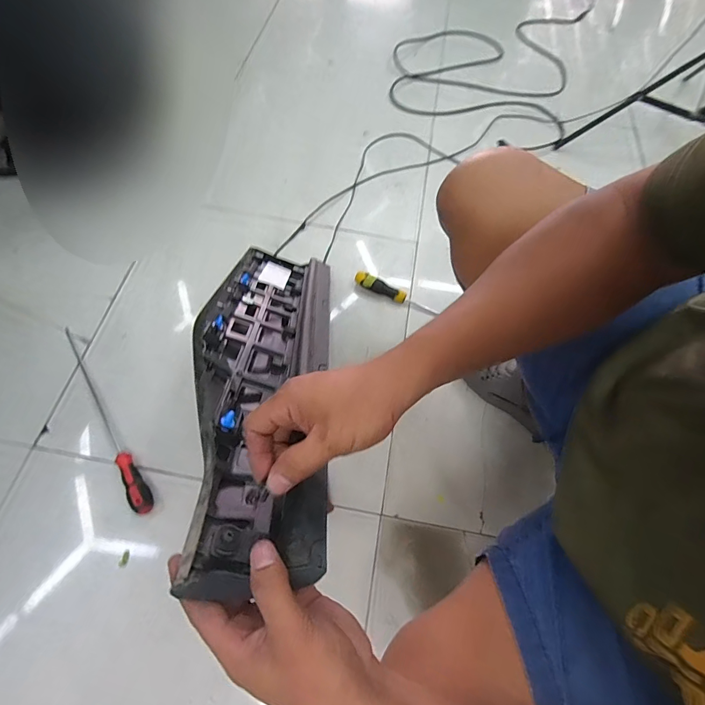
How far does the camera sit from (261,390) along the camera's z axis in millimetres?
476

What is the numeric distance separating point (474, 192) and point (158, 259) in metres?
0.728

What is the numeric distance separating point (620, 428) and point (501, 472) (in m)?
0.424

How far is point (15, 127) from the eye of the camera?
3.045 feet

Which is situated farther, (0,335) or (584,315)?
(0,335)

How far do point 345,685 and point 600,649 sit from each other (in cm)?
21.2

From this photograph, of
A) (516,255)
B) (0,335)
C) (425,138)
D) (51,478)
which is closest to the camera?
(516,255)

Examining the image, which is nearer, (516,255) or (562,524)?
(516,255)

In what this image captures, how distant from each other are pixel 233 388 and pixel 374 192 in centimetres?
75.1

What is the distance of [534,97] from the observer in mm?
1238

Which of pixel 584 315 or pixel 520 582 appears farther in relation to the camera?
pixel 520 582

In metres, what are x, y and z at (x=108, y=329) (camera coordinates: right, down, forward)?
(-0.477, -0.046, 0.774)

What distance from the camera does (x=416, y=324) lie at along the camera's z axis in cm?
84.4

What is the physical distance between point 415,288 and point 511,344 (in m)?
0.549

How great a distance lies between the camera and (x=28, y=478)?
2.194ft

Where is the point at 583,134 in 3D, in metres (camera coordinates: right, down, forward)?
(0.651, -0.613, 1.115)

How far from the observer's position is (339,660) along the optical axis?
0.786 ft

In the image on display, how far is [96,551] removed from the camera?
1.994ft

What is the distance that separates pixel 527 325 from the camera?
11.72 inches

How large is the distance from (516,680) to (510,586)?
0.227 feet

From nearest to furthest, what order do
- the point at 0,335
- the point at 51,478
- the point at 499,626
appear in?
the point at 499,626 → the point at 51,478 → the point at 0,335

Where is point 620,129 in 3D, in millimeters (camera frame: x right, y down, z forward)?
(740, -615, 1092)

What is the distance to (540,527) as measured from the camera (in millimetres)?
403
